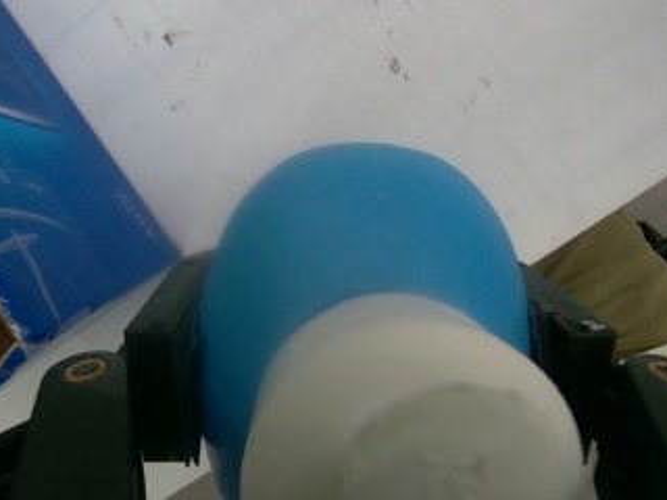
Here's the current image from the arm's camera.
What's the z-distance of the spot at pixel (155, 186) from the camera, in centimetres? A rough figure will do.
29 cm

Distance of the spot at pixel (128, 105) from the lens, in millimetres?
281 mm

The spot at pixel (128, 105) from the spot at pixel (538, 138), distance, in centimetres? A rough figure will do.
27 cm

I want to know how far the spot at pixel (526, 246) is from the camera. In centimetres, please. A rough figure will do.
32 cm

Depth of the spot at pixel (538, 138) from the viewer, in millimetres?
307 mm

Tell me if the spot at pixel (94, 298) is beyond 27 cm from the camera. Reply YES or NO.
NO

